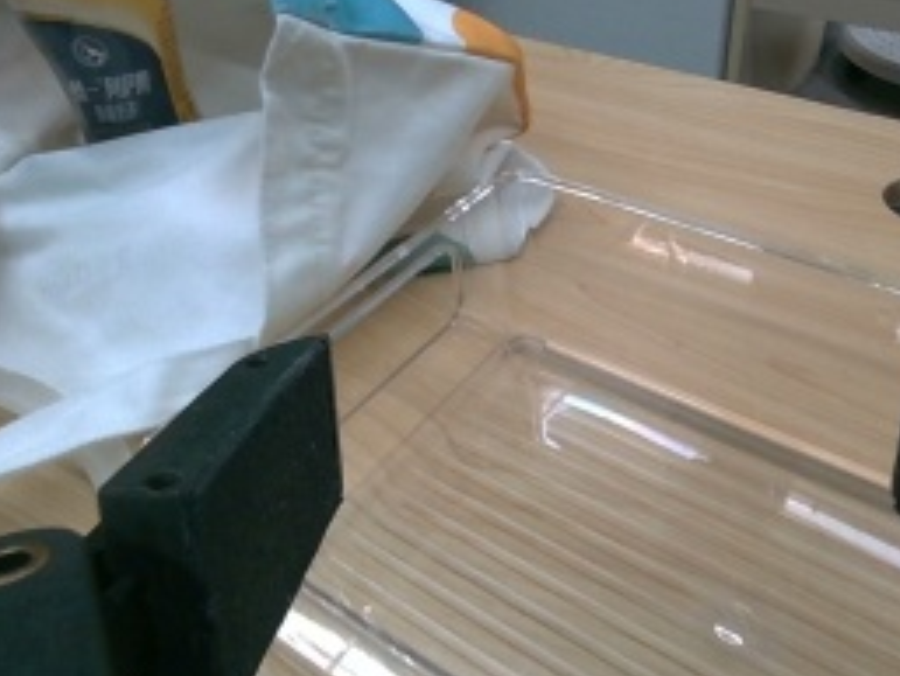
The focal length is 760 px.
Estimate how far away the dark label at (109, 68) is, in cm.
33.1
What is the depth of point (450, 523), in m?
0.25
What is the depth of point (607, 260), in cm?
35.7
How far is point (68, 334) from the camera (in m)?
0.31
